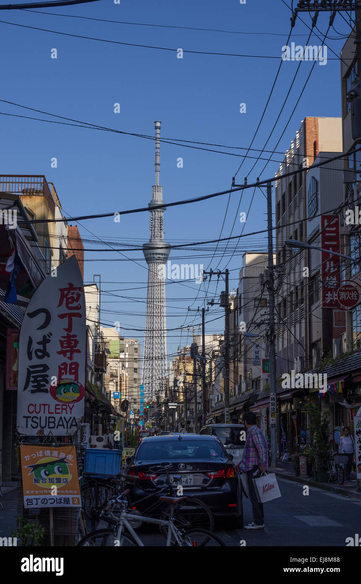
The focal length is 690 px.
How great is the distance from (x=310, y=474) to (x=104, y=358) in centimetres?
4861

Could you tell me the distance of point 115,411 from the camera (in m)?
70.1

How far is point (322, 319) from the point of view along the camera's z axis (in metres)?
37.0

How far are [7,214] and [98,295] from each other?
63425 mm

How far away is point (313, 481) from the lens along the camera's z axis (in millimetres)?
21984

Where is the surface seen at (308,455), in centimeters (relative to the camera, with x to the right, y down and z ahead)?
(431, 551, 2341)

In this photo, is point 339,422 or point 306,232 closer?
point 339,422

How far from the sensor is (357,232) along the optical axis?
832 inches

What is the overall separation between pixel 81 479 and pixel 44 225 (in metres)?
24.2

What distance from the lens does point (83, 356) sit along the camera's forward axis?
8.09m

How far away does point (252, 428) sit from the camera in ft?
38.0

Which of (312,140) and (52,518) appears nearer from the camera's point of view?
(52,518)

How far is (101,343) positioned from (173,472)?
65301 millimetres

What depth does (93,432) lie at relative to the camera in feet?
194

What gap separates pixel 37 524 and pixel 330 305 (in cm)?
2418

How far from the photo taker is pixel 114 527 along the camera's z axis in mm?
6914

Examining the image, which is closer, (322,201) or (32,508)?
(32,508)

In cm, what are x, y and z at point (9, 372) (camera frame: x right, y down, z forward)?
(-205, 96, 830)

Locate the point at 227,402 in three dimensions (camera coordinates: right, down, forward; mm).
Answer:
(3173, 7404, 46688)

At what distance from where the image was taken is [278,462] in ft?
123

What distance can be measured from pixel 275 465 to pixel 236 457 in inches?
450
